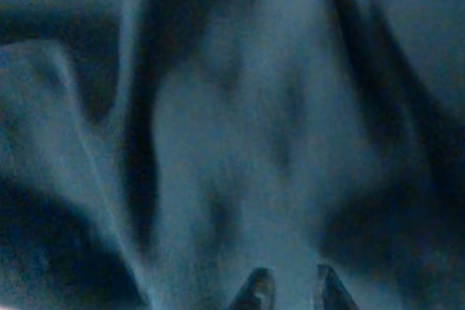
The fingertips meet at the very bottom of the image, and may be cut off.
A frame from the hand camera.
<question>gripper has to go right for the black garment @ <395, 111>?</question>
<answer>Yes.</answer>
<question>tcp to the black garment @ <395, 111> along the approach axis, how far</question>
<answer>Approx. 35 millimeters.</answer>
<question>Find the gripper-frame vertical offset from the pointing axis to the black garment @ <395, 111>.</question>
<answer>Up 34 millimeters.</answer>
